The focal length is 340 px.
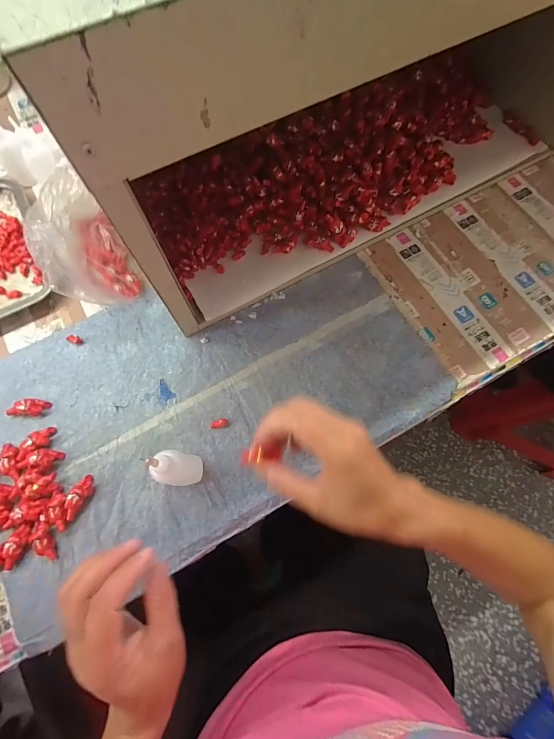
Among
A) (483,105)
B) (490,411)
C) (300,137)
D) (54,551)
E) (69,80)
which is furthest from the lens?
(490,411)

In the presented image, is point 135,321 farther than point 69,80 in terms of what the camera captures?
Yes

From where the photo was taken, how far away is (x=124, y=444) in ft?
1.198

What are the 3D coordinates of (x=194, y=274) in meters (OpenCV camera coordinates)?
(-0.101, -0.116, 0.412)

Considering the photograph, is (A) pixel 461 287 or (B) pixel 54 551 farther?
(A) pixel 461 287

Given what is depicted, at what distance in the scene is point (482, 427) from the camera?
0.959 meters

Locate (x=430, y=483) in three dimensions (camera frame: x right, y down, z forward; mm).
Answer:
(461, 341, 1014)

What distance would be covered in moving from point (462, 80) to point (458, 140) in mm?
86

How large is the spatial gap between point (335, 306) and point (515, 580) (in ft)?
1.047

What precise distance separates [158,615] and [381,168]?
536 millimetres

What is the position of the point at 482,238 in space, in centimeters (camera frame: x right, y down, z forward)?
(27.1, -17.2, 44.5)

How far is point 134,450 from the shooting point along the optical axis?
0.364 metres

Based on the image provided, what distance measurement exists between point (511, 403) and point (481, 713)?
0.773 meters

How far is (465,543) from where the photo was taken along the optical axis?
0.903 feet

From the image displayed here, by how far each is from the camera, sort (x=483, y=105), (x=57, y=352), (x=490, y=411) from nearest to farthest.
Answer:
(x=57, y=352) → (x=483, y=105) → (x=490, y=411)

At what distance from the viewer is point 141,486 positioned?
352 mm

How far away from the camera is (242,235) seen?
42.6 centimetres

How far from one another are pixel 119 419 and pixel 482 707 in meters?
1.148

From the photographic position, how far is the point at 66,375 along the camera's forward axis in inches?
15.41

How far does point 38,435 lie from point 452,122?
66.8 cm

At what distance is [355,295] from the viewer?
42.2 centimetres

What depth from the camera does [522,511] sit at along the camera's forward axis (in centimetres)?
99.5

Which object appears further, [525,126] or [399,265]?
[525,126]
